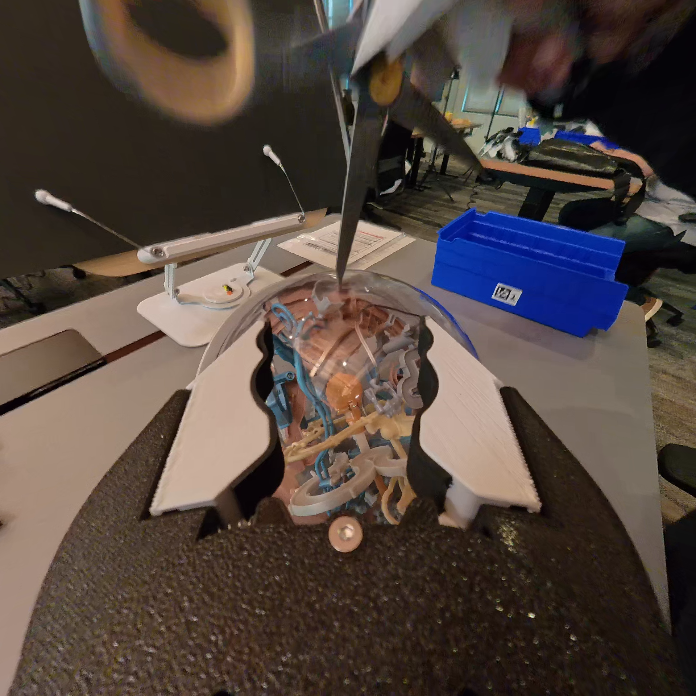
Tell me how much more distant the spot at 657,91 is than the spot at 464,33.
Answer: The spot at 657,91 sits 54 mm further back.
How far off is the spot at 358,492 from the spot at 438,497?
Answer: approx 85 mm
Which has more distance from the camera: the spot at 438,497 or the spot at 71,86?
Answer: The spot at 71,86 is further away.
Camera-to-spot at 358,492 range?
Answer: Around 145 mm.
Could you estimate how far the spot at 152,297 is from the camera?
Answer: The spot at 152,297 sits about 477 mm away.
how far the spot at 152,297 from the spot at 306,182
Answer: Roughly 308 mm.
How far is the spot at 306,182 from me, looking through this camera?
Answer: Around 420 mm.
